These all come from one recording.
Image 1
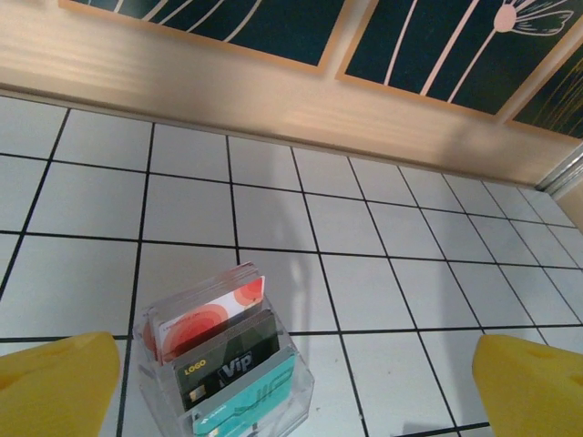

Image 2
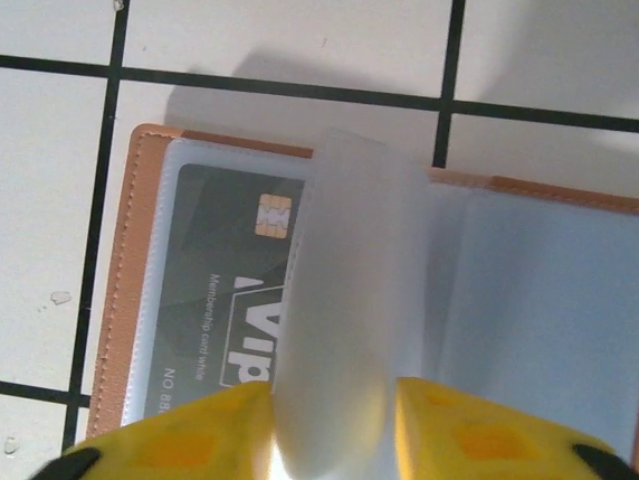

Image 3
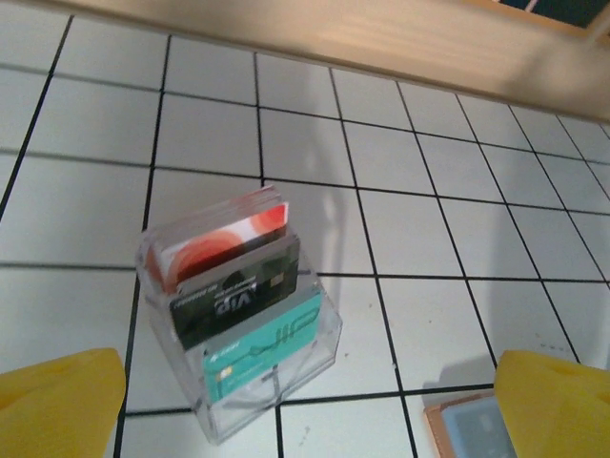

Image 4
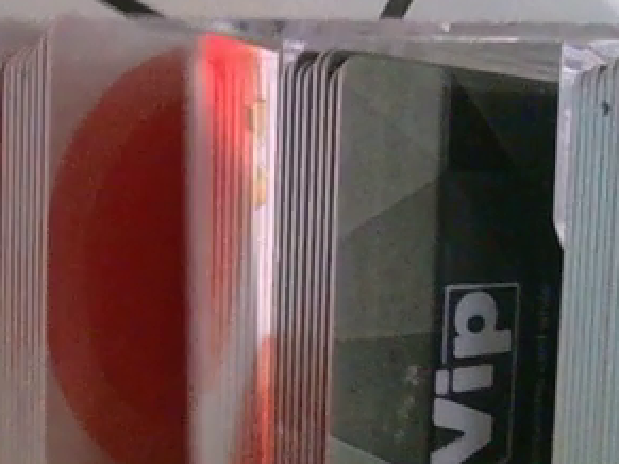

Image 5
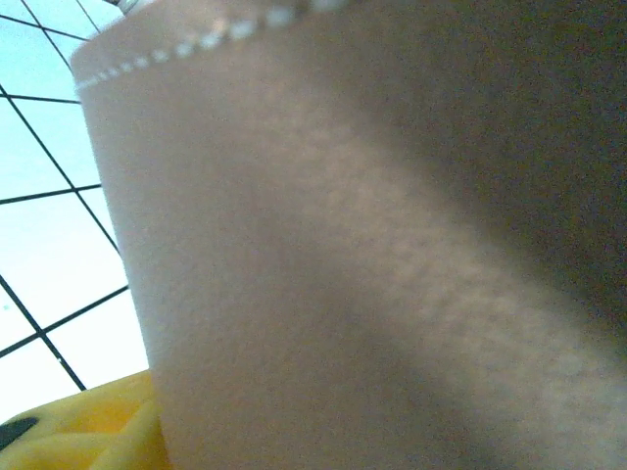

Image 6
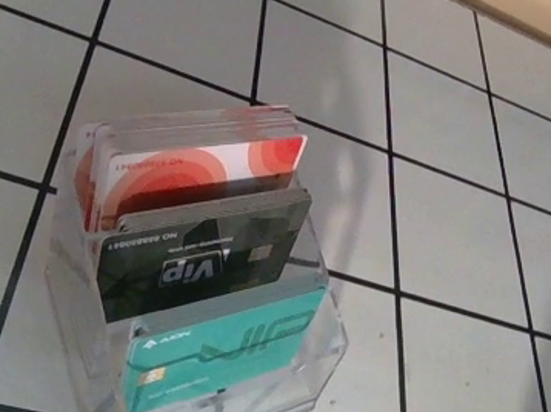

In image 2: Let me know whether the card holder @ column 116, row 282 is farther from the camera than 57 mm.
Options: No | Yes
Yes
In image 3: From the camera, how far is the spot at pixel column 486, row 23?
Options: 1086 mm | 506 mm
506 mm
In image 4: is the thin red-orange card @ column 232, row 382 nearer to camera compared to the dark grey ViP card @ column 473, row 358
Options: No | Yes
Yes
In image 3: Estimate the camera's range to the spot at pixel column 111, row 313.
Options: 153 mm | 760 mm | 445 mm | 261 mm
261 mm
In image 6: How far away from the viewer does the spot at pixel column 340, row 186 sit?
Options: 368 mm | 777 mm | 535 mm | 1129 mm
368 mm
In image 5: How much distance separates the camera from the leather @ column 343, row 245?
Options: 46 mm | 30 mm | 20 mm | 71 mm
46 mm
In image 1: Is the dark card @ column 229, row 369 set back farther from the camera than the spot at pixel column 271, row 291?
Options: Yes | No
No
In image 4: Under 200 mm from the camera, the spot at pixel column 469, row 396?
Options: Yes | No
Yes
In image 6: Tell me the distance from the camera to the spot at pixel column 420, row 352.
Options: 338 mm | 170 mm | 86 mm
338 mm
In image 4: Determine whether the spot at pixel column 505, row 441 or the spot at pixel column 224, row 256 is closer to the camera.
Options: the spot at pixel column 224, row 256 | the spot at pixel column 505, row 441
the spot at pixel column 224, row 256
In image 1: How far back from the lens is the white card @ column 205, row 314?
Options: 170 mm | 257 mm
257 mm
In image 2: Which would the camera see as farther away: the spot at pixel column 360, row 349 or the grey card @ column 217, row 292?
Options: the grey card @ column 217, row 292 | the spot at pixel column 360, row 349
the grey card @ column 217, row 292
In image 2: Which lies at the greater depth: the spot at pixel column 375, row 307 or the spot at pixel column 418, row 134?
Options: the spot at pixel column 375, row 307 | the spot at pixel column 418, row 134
the spot at pixel column 418, row 134
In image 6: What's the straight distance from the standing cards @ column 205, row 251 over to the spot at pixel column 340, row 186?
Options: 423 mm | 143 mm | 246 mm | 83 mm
143 mm
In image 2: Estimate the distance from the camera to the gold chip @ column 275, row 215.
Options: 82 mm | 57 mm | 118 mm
118 mm
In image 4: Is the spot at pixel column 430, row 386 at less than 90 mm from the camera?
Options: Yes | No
No
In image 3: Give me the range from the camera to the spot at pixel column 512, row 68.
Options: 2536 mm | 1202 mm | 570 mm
570 mm
